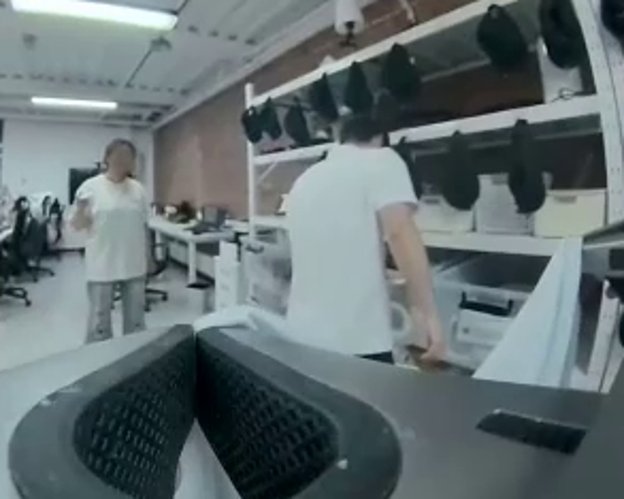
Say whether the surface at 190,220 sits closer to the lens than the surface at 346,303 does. no
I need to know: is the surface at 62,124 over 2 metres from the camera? yes
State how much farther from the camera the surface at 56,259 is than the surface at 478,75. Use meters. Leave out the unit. 2.68
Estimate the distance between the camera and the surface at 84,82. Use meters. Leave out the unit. 3.25
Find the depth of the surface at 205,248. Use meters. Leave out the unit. 4.14
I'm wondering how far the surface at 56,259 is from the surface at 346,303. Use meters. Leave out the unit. 5.36
